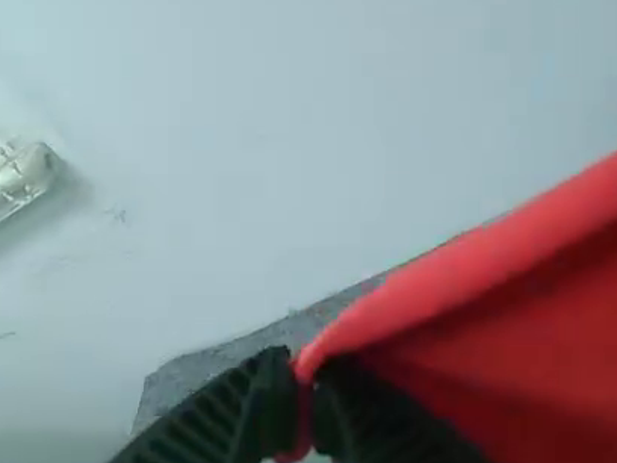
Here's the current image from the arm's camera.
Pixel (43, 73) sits 56.6cm from the camera.
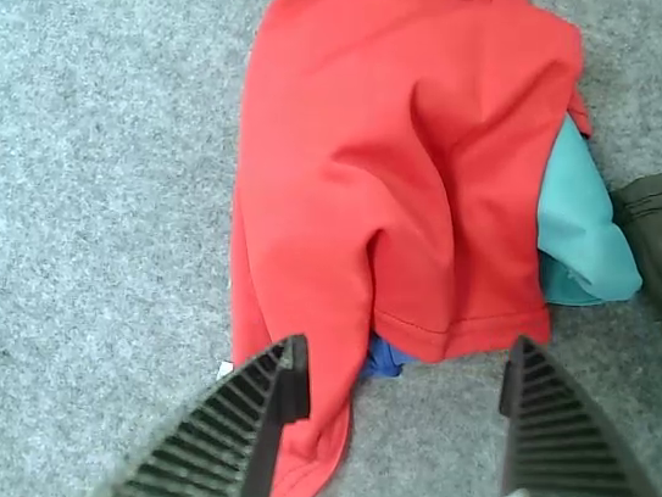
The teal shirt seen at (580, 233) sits 22.6cm from the camera.
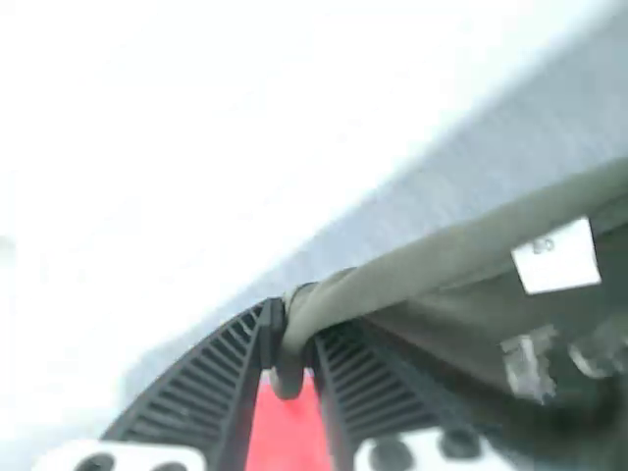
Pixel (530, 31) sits 48.2cm from the camera.
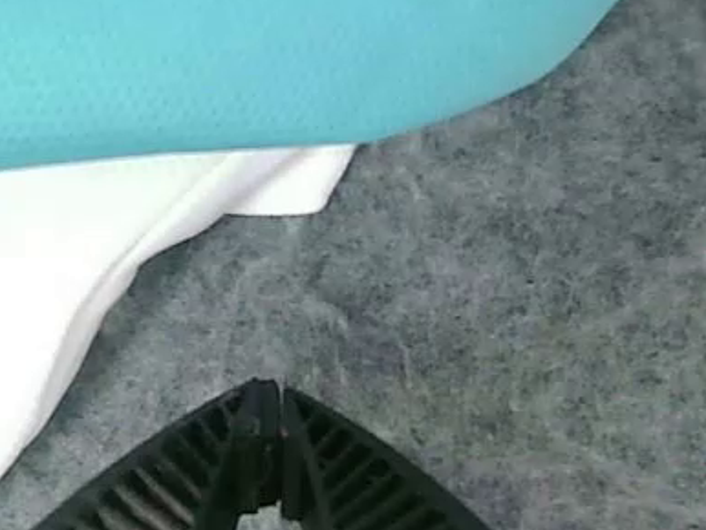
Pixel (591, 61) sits 13.5cm from the camera.
